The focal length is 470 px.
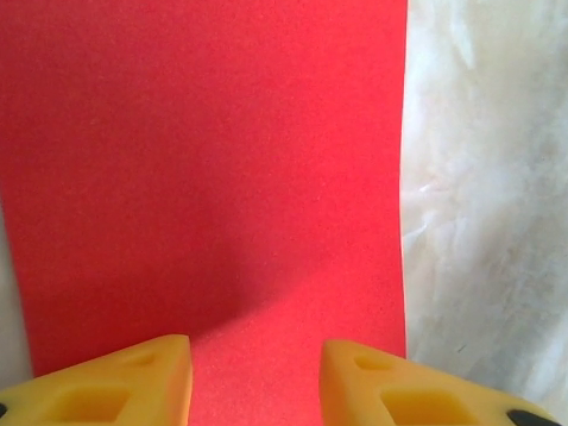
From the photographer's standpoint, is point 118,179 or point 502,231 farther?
point 502,231

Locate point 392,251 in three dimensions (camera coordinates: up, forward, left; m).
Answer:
(-0.011, 0.135, -0.030)

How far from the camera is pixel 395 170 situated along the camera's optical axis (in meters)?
0.127

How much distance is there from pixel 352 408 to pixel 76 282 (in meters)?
0.049

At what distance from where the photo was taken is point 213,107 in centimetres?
8.8

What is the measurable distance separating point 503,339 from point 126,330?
0.543ft

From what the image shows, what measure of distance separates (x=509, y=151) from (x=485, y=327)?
68mm

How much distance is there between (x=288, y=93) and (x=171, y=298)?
0.158 feet

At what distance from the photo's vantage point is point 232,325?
4.06 inches

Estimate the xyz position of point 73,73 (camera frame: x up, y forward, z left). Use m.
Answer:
(0.022, 0.070, 0.033)

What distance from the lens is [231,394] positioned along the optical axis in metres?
0.108

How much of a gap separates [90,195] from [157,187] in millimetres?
12

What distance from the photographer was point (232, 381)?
0.351 feet

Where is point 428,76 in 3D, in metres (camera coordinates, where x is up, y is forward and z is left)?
(0.037, 0.127, -0.039)

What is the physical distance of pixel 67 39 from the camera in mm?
68

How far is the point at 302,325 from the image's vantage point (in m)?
0.118

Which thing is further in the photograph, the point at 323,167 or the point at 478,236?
the point at 478,236

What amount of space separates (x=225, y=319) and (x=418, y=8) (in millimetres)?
90

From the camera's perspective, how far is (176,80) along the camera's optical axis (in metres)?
0.081

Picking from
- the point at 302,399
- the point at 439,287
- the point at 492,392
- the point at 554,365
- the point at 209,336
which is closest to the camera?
the point at 492,392

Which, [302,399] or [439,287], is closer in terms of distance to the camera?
[302,399]

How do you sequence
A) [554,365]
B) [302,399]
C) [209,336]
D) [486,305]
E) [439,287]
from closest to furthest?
[209,336]
[302,399]
[439,287]
[486,305]
[554,365]

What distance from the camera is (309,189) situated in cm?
10.9
